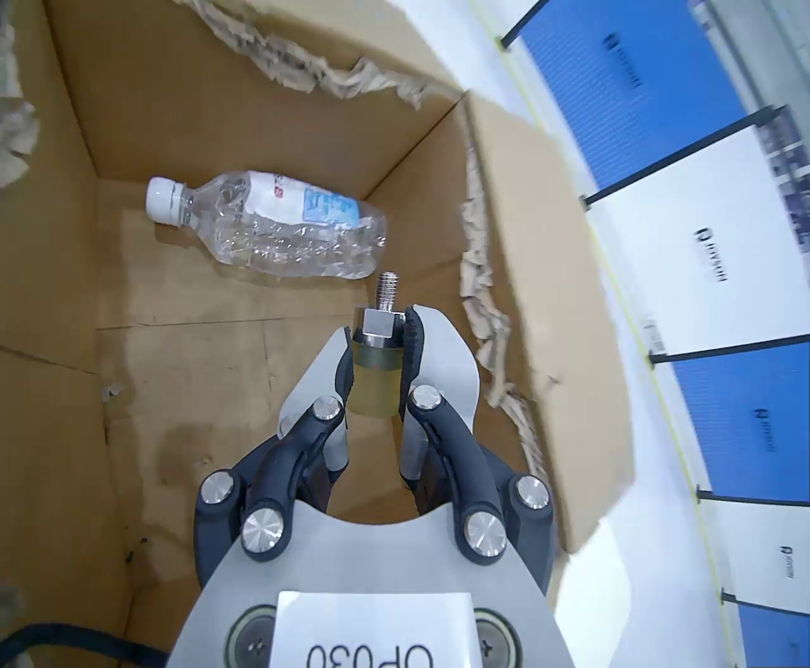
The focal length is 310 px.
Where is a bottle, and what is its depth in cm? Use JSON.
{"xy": [271, 223], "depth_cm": 23.8}
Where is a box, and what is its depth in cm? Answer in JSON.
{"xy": [133, 89], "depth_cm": 16.4}
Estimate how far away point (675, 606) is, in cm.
186.2
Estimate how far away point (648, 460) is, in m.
1.974
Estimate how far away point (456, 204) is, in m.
0.214
